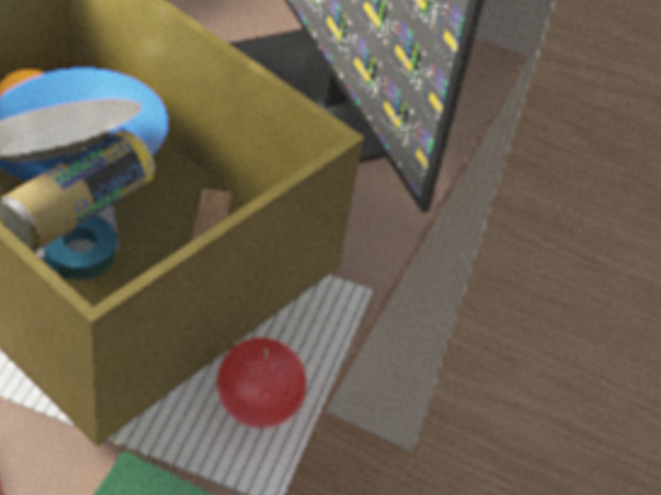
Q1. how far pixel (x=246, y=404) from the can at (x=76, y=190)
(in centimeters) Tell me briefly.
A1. Estimated: 22.6 cm.

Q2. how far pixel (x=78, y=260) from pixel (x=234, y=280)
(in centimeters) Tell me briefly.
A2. Estimated: 17.3 cm.

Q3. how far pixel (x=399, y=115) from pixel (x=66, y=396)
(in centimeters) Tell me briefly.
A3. Estimated: 39.3 cm.

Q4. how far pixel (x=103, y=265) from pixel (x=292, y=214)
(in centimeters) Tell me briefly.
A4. Estimated: 20.1 cm.

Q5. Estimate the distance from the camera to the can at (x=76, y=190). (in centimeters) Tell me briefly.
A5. Roughly 98.5 cm from the viewpoint.

